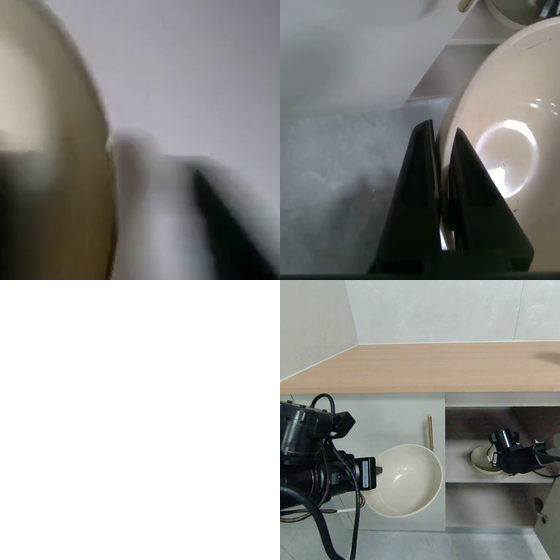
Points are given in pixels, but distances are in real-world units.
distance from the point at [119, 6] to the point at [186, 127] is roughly 5 cm
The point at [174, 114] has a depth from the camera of 17 cm.
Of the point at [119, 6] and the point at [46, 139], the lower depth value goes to the point at [46, 139].
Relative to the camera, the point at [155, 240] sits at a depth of 16 cm.
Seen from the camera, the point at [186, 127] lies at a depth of 17 cm.
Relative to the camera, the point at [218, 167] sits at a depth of 17 cm.
